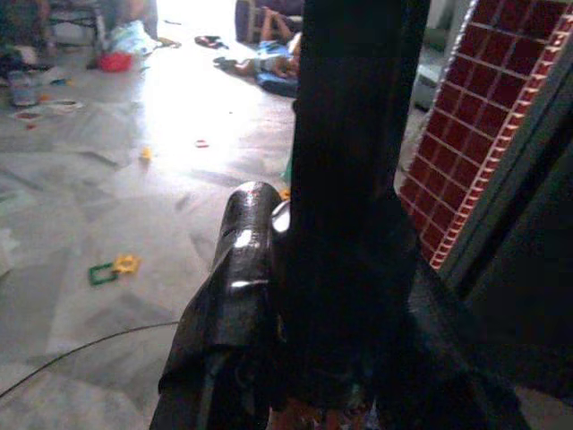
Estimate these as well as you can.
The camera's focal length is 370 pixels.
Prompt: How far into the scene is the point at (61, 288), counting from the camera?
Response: 1.029 meters

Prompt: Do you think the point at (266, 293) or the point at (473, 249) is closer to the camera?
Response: the point at (266, 293)

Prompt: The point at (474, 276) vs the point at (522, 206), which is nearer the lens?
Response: the point at (522, 206)

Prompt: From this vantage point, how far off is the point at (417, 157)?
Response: 0.785 meters

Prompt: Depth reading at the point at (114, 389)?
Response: 0.843 meters

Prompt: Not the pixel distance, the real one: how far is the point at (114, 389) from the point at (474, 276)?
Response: 0.856 meters

